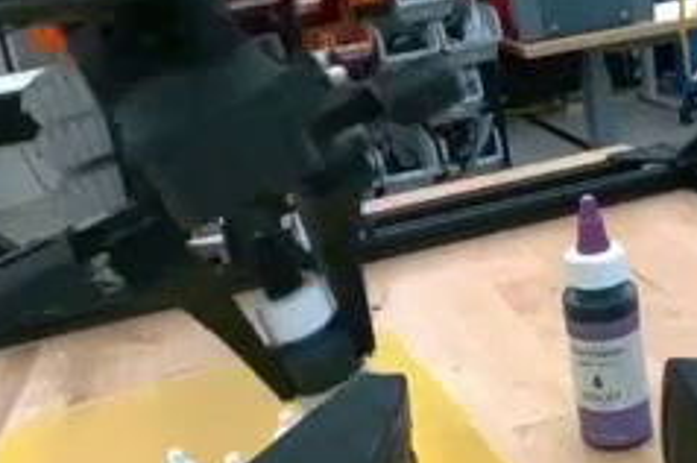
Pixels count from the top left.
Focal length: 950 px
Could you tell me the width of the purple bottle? Just about 1.3 in.
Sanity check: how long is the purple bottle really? About 4.7 in.
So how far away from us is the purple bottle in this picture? 16.9 in or so.
